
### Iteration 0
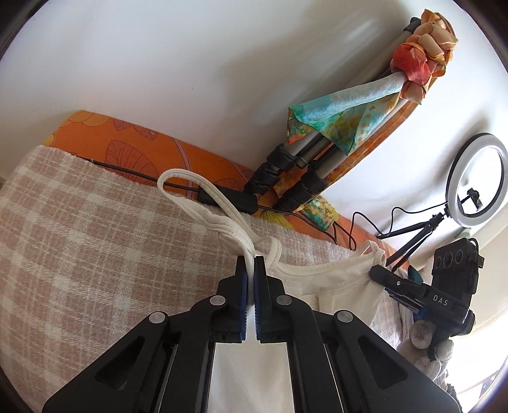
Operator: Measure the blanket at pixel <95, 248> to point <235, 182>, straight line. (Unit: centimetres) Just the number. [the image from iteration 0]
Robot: 17.5

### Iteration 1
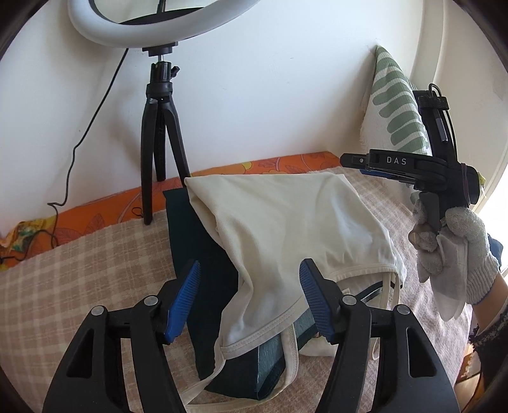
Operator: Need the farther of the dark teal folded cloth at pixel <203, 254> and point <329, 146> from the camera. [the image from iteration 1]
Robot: point <329, 146>
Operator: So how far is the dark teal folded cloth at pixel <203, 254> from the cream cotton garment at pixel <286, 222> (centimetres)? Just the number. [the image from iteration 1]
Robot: 7.9
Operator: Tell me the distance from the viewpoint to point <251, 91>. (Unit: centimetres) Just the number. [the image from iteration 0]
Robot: 18.3
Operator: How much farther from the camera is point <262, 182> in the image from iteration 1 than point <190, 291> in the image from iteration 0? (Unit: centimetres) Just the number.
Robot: 8.0
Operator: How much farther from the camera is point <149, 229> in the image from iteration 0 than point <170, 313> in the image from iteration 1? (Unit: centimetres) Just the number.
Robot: 7.8
